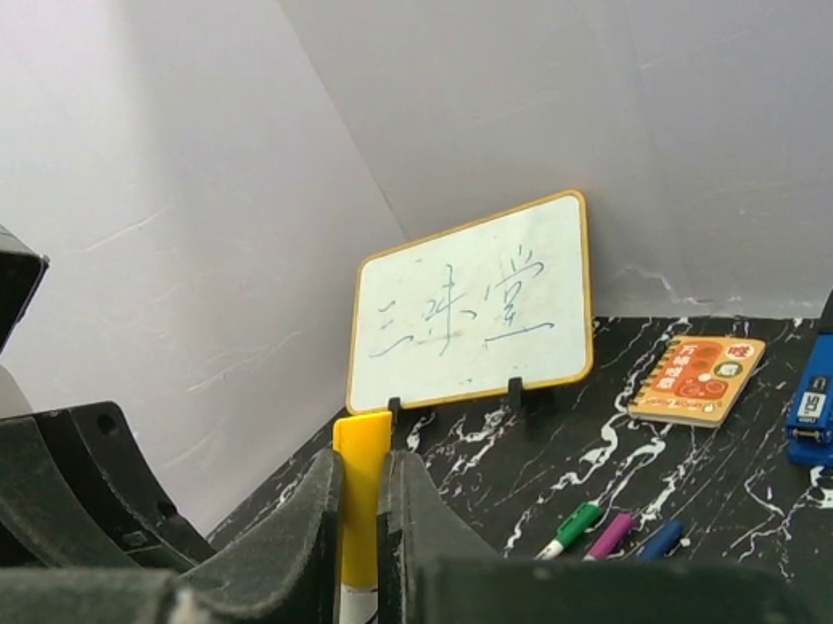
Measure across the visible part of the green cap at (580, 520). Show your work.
Real size ≈ 4.0 cm
Opposite edges: (558, 541), (597, 505)
Apparent size = √((597 - 558)² + (541 - 505)²) = 53 px
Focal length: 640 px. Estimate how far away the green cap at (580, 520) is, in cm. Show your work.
Depth = focal length · real size / apparent size = 640 · 4.0 / 53 = 48.3 cm
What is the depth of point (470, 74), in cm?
65.4
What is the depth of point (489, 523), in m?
0.53
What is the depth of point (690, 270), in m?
0.62
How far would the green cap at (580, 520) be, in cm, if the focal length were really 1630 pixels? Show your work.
Depth = focal length · real size / apparent size = 1630 · 4.0 / 53 = 123.0 cm
